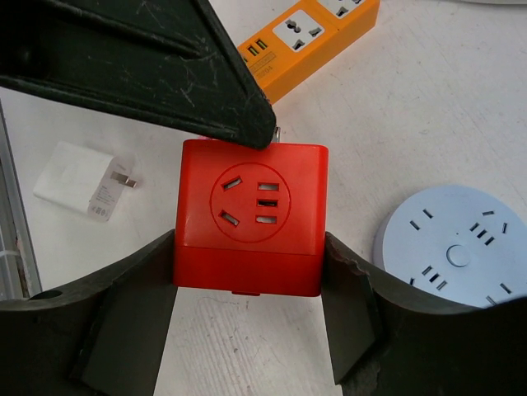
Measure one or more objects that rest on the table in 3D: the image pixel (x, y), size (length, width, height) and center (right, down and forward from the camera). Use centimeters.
1. white charger adapter: [90, 182]; [7.0, 5.7, 3.2]; [-14.7, -1.4, 27.7] cm

